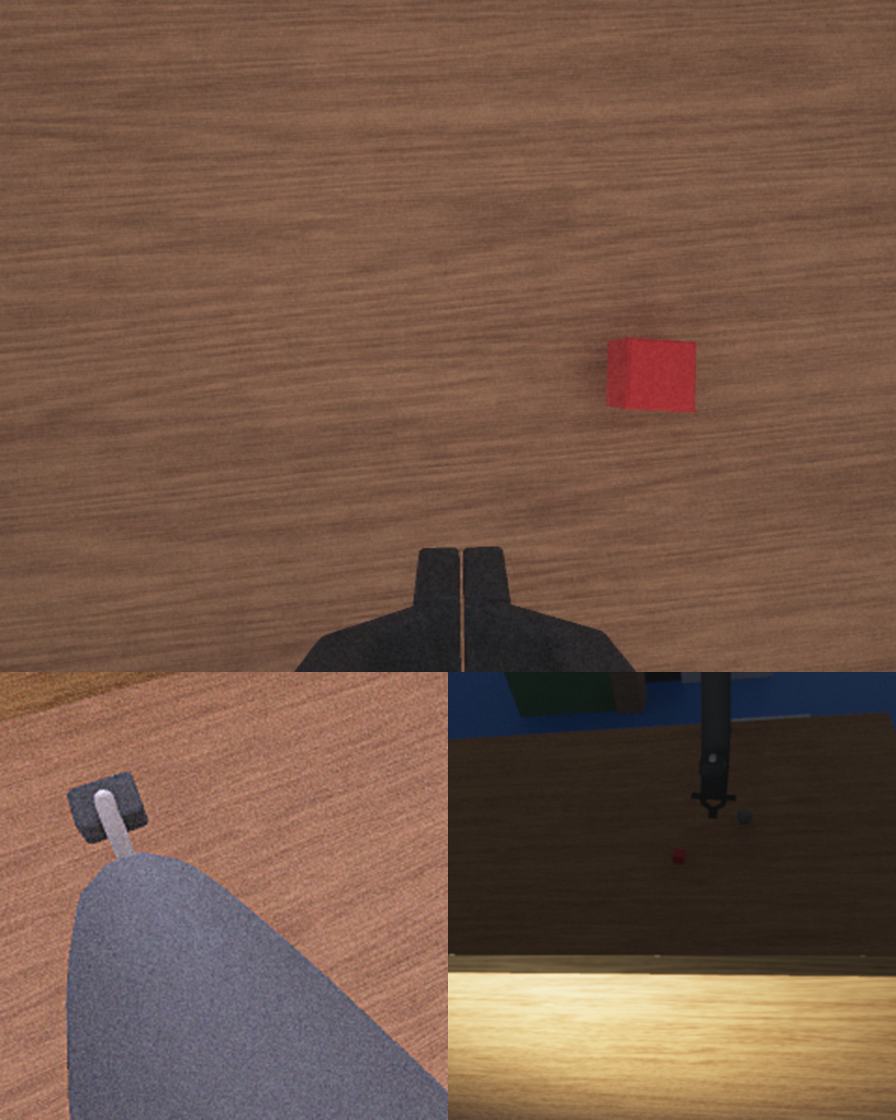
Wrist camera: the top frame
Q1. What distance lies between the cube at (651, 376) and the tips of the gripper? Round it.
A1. 11 centimetres

